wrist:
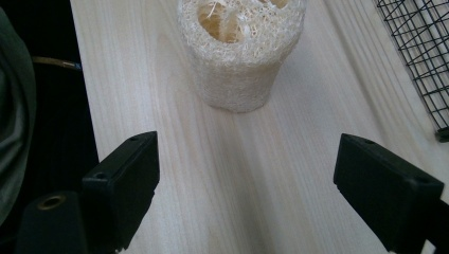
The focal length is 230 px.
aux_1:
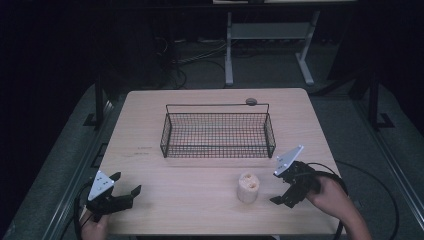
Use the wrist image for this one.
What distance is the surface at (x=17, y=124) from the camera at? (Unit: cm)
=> Around 23.5 cm.
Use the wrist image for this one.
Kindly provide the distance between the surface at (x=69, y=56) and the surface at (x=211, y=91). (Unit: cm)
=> 26.6 cm
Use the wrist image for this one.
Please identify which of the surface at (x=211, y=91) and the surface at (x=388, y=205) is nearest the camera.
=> The surface at (x=388, y=205), by the look of it.
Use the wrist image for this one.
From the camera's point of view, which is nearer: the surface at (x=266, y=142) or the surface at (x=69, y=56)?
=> Pretty sure it's the surface at (x=266, y=142).
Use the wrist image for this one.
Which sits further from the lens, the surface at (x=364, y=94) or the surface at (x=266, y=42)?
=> The surface at (x=364, y=94) lies farther out.
